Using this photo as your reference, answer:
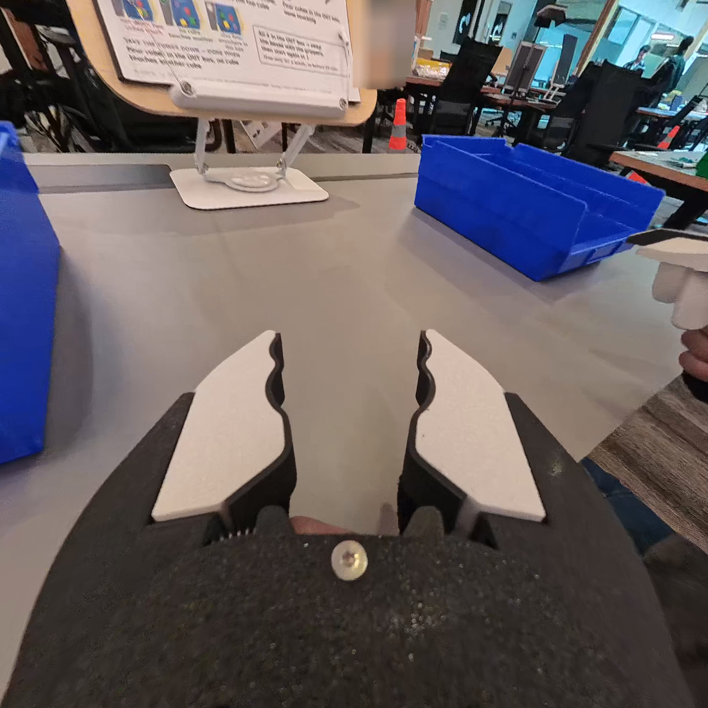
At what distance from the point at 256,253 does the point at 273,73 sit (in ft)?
0.707

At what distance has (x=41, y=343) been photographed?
20.5 cm

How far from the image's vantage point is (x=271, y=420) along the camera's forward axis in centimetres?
8.0

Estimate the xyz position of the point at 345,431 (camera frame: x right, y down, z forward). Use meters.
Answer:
(-0.006, 0.054, 0.207)

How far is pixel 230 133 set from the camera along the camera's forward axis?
2167mm

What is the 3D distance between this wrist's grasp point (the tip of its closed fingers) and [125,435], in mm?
159

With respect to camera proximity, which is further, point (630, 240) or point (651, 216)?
point (651, 216)

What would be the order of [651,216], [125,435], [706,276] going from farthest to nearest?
[651,216] → [706,276] → [125,435]

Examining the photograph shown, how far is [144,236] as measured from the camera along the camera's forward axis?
1.143 ft

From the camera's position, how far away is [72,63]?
1.221 m

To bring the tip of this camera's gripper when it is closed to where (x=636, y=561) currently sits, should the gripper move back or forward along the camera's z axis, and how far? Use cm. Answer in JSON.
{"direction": "back", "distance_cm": 9.1}

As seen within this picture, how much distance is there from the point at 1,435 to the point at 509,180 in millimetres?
500

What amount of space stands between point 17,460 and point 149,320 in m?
0.126

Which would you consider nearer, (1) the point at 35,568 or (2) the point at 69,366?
(1) the point at 35,568

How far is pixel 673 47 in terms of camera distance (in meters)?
4.910

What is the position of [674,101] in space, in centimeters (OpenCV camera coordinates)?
(490.1, -386.4, 454.0)

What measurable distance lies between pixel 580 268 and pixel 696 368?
0.807ft

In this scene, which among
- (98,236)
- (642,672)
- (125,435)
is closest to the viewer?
(642,672)

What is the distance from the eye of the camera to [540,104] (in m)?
2.934

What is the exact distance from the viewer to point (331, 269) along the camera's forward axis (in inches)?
13.85

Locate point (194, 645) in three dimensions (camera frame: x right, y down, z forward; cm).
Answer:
(-2.2, 4.0, 4.0)

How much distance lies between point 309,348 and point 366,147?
3153 mm

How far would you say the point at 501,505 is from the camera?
0.200ft

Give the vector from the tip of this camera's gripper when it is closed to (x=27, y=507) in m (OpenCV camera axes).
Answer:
(-0.167, 0.089, 0.010)

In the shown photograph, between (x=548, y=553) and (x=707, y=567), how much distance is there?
371 millimetres

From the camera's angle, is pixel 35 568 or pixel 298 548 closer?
pixel 298 548

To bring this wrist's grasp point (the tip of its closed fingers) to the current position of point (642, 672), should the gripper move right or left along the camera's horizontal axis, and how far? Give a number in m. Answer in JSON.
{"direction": "right", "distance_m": 0.041}
